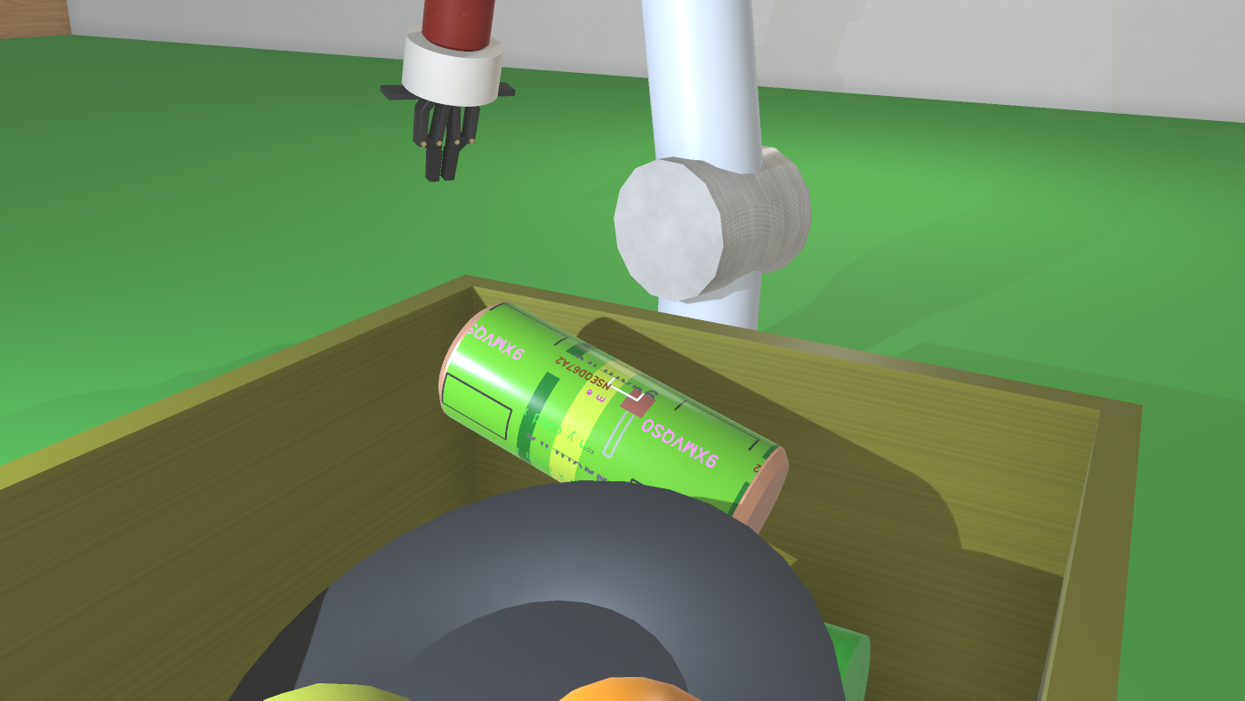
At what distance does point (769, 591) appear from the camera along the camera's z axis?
0.293 meters

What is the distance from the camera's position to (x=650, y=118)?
86.55 inches

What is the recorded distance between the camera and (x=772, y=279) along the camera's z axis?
3.614ft

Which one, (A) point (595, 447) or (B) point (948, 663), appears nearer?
(A) point (595, 447)

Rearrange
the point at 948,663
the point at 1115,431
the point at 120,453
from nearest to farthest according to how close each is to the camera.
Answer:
the point at 120,453 → the point at 1115,431 → the point at 948,663

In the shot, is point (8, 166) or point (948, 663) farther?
point (8, 166)

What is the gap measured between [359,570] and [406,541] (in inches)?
0.72

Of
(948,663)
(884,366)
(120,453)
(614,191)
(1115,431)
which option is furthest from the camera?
(614,191)

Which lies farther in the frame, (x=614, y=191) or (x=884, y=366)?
(x=614, y=191)

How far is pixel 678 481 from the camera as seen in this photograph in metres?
0.364

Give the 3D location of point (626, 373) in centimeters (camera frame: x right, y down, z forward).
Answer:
(0.2, 0.9, 39.0)

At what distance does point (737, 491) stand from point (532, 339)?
0.326ft

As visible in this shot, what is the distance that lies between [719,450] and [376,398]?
155 mm

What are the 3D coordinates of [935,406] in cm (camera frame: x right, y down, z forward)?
(12.1, 2.2, 39.7)

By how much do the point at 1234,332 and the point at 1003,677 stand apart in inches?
28.85

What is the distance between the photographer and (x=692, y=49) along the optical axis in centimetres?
67.9

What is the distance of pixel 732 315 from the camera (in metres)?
0.730

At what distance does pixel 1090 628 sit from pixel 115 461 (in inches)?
11.18

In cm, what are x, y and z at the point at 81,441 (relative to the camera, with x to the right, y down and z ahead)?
(-16.8, 2.8, 31.9)

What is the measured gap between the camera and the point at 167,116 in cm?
201.3

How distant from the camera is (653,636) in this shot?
1.002 ft

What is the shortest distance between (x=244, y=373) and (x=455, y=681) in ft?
0.463

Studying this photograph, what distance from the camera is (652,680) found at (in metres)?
0.229
